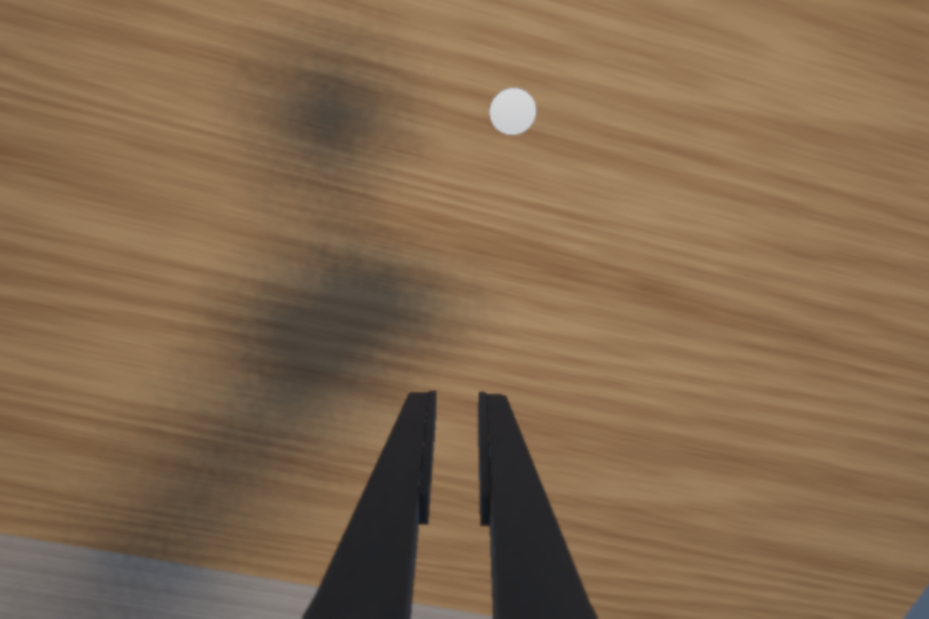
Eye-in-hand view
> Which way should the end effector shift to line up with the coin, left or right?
right
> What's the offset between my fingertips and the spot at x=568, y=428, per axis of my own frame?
right by 6.6 cm, then down by 16.8 cm, then forward by 21.3 cm
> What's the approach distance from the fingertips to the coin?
20.6 cm
